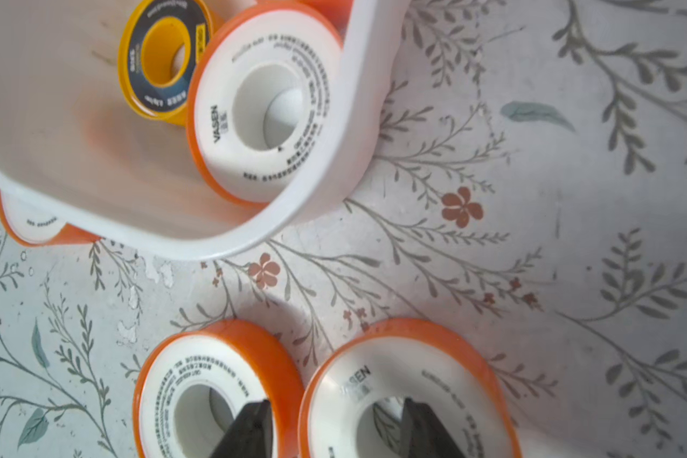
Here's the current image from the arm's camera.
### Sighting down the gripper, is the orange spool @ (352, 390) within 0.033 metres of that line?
yes

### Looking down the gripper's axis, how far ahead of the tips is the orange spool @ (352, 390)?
2.2 centimetres

